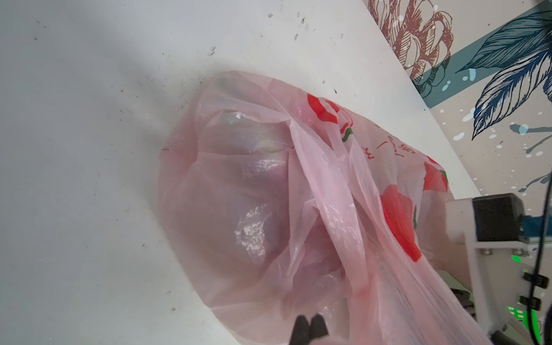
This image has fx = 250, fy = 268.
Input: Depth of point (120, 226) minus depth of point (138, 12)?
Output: -4.5 centimetres.
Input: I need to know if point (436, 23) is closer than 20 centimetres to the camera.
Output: No.
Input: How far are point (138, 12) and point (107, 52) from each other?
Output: 4.5 centimetres.
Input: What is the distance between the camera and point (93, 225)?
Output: 16.9 centimetres.
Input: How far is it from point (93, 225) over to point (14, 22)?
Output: 12.2 centimetres.
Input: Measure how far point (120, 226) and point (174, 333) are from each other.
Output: 7.5 centimetres.
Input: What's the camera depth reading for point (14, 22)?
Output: 17.5 centimetres.
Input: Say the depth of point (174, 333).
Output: 17.6 centimetres.
